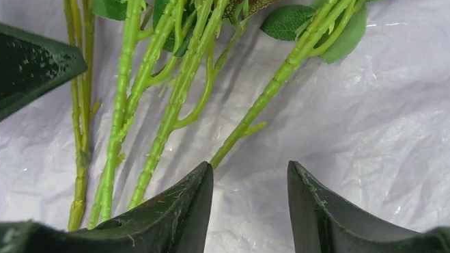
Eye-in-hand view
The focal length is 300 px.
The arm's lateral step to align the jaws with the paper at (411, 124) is 8.1 cm right.
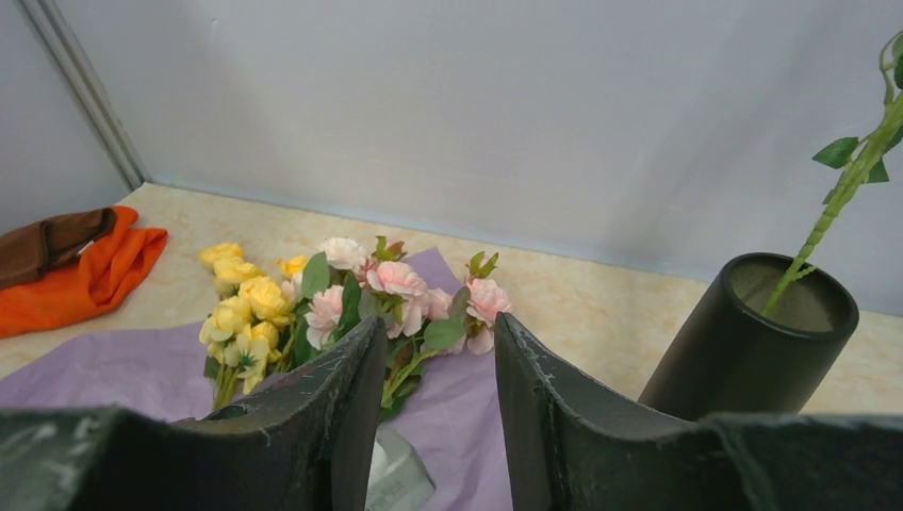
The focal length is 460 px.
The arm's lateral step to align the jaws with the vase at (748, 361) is 17.7 cm right.
